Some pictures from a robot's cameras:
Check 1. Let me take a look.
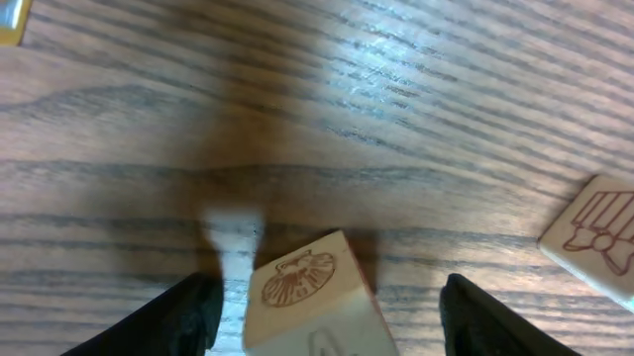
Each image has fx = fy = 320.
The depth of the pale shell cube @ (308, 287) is 80 millimeters.
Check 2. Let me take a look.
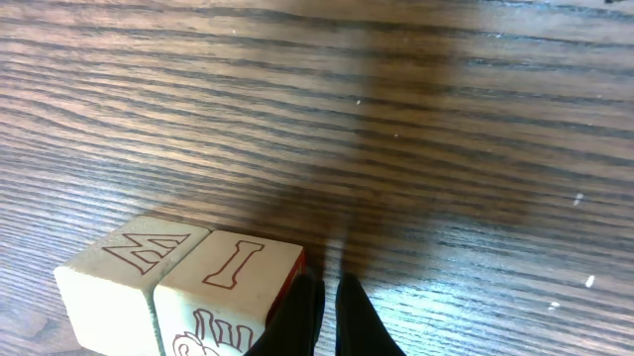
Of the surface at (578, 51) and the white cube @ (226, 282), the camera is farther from the white cube @ (226, 282).
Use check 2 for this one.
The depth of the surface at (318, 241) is 96 millimeters.
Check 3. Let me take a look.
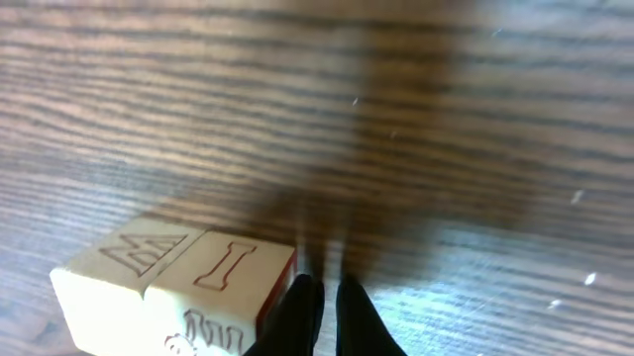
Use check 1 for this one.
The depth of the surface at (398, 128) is 92 millimeters.
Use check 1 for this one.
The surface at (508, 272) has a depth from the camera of 111 millimeters.
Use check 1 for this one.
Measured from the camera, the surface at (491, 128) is 96 millimeters away.
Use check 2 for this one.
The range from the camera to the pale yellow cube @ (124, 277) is 84 millimeters.
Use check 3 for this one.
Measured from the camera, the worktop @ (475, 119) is 71 millimeters away.
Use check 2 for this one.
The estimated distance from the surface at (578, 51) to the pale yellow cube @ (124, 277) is 116 millimeters.
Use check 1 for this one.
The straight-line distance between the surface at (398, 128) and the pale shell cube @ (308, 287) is 50 millimeters.
